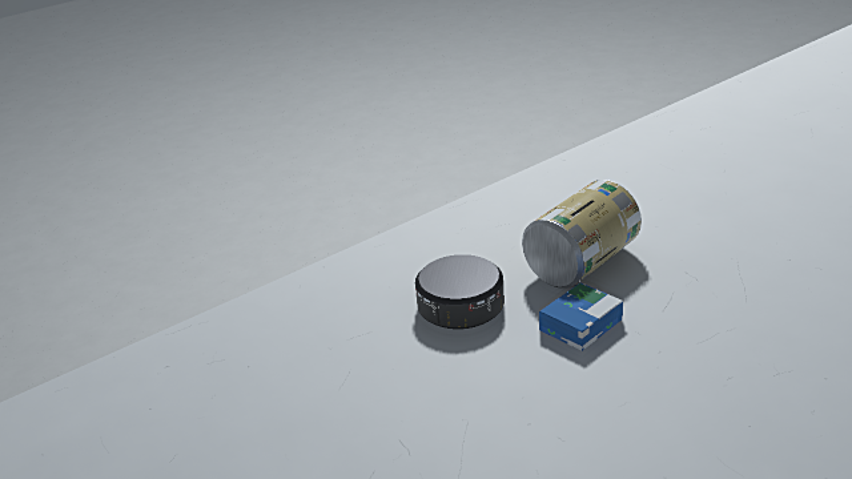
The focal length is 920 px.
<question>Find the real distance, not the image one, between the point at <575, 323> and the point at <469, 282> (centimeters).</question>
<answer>11.0 cm</answer>
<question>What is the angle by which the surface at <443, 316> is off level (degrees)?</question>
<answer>90 degrees</answer>
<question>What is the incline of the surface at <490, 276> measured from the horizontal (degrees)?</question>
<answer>1 degree</answer>
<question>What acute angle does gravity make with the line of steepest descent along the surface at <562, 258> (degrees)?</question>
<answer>0 degrees</answer>
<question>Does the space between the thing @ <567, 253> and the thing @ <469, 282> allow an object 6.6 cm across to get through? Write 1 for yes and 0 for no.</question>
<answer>0</answer>
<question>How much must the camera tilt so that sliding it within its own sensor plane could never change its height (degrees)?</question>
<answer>59 degrees</answer>
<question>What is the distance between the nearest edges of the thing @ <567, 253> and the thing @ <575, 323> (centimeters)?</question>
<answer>0.6 cm</answer>
